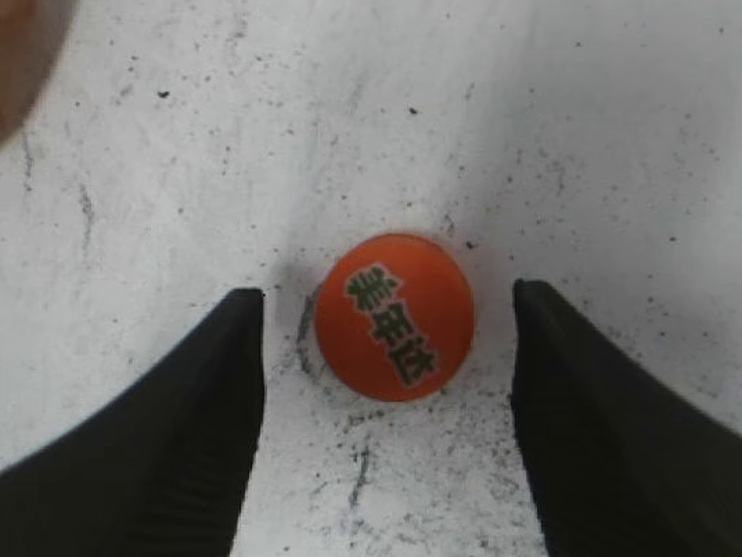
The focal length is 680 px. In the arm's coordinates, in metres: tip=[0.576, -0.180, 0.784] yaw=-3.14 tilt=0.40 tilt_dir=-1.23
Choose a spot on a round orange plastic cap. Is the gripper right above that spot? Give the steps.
Round orange plastic cap: pixel (396, 308)
Going straight down, the gripper lands at: (388, 341)
Error right in the picture ≈ 0.002 m
Error up in the picture ≈ 0.007 m
Picture right, in the arm's axes = (cos(yaw), sin(yaw)) = (cos(-3.14), sin(-3.14)) = (-1.000, -0.002)
Picture up, in the arm's axes = (-sin(yaw), cos(yaw)) = (0.002, -1.000)
Move = error right × picture right + error up × picture up = 0.002 × (-1.000, -0.002) + 0.007 × (0.002, -1.000) = (-0.002, -0.007) m
Target = tip + move = (0.576, -0.180) + (-0.002, -0.007) = (0.574, -0.187) m
Distance to move = √((-0.002)² + (-0.007)²) = 0.007 m
Lined up (within 0.02 m)? 0.007 < 0.02, so yes
